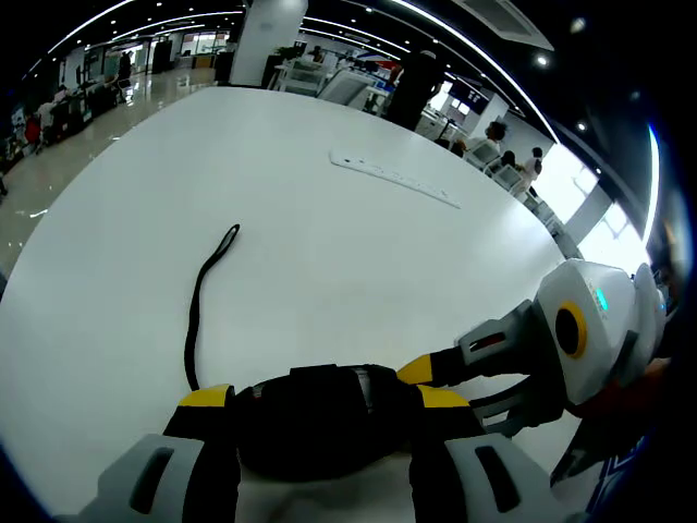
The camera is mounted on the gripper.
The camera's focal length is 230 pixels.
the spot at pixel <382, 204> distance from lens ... 12.8 inches
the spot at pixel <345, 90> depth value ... 33.2 inches
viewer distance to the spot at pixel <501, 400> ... 4.2 inches
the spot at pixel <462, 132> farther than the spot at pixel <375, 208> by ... 82.1 inches
